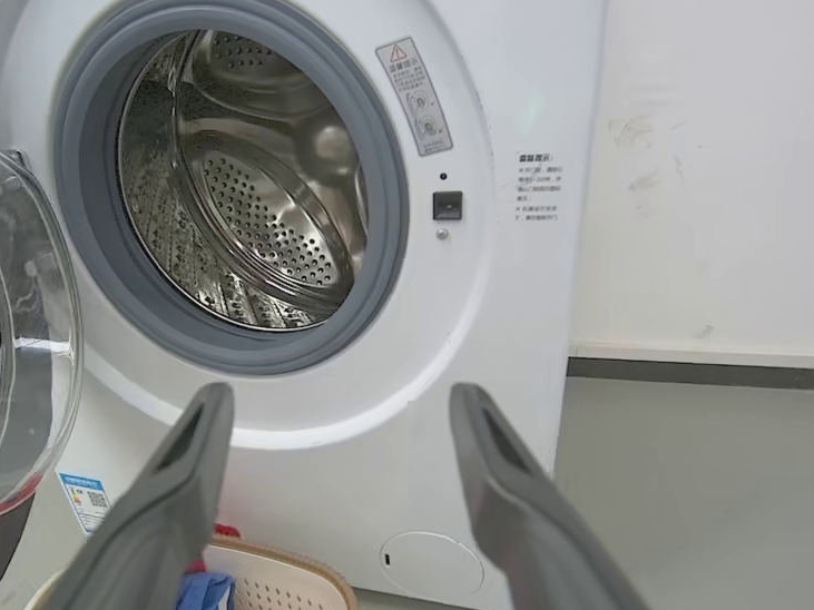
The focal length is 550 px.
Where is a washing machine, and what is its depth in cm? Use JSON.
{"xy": [337, 498], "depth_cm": 59.7}
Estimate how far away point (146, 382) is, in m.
0.623
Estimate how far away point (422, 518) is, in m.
0.577
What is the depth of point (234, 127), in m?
0.820
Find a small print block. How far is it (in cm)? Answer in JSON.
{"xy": [538, 188], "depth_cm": 38.6}
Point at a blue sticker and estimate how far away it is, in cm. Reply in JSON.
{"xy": [84, 500], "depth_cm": 74.5}
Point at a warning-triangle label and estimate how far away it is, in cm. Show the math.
Position in the image: (415, 97)
Edges: (393, 42), (440, 151)
Size in pixels = √((440 − 393)² + (151 − 42)²) = 119 px
Actual size ≈ 8.2 cm
Depth = focal length × actual size ÷ size in pixels = 550 × 8.2 ÷ 119 = 37.9 cm
